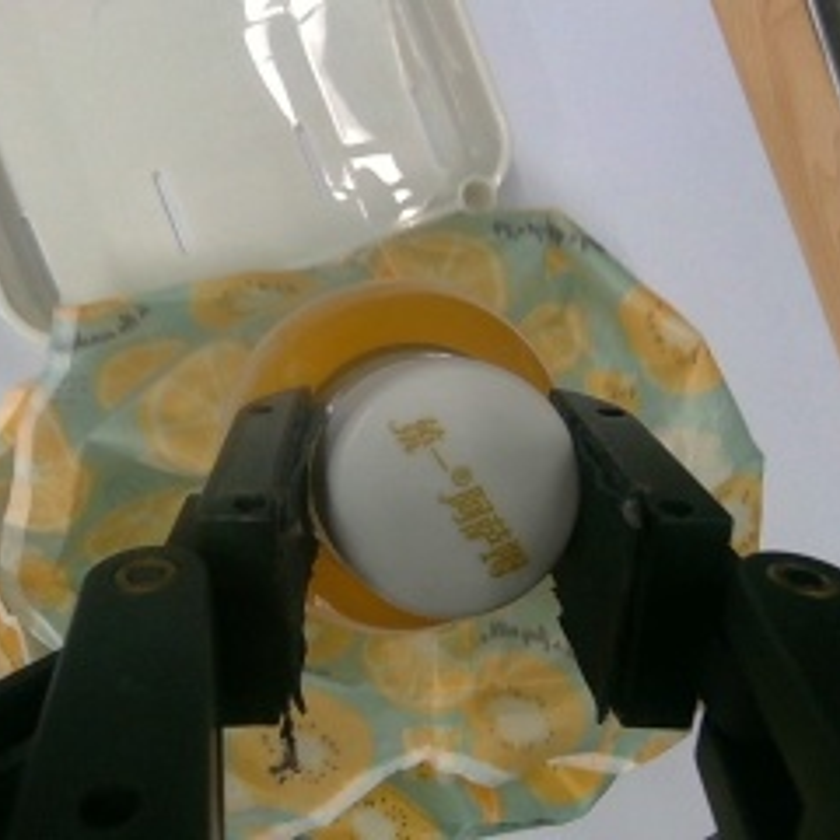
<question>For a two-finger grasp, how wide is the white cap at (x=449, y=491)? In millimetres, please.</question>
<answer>It measures about 32 millimetres.</answer>
